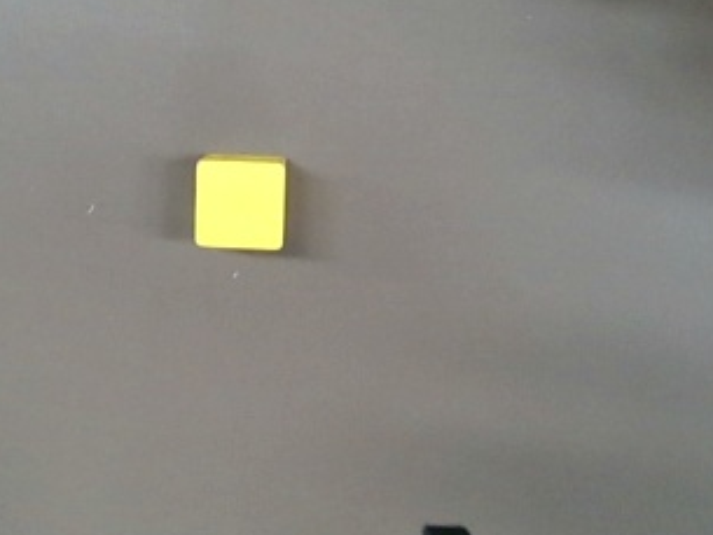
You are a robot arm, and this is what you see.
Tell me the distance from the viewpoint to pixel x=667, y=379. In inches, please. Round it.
23
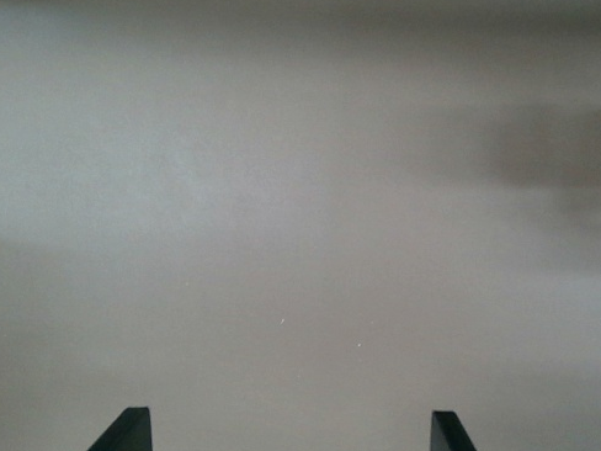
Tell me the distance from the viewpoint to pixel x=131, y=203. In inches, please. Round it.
25
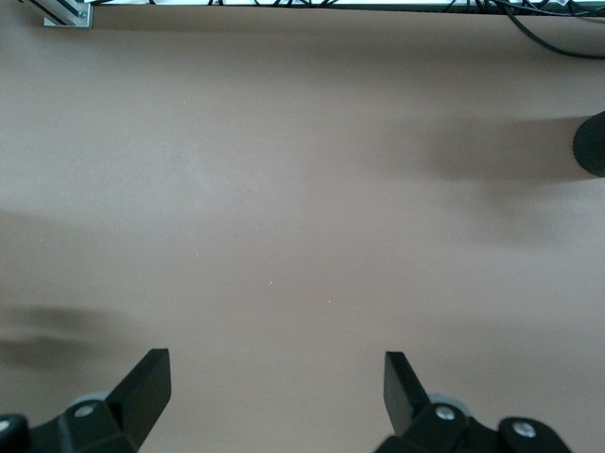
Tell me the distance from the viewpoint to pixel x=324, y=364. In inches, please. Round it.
23
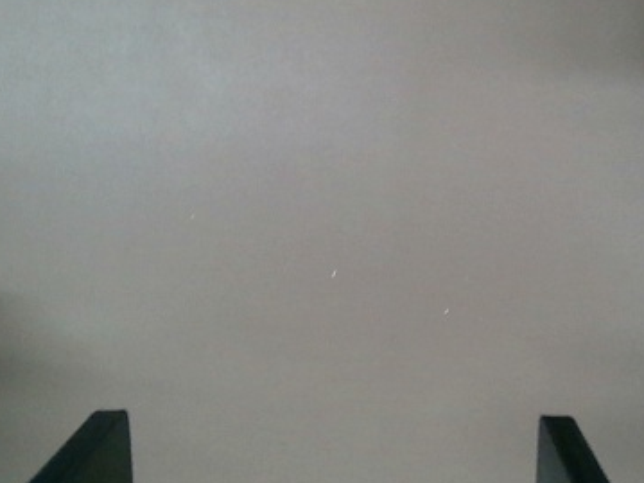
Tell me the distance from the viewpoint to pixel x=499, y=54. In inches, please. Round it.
22
